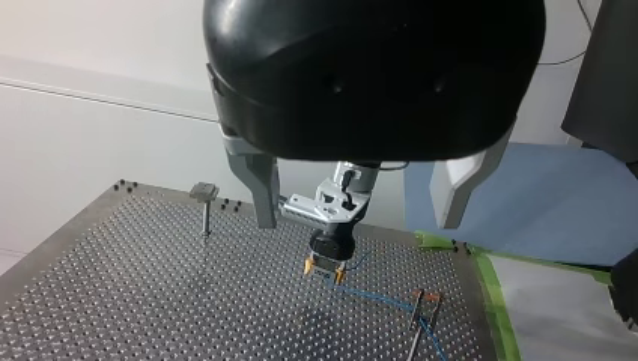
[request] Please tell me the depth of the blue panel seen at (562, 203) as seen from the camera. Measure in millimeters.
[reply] 1204 millimeters.
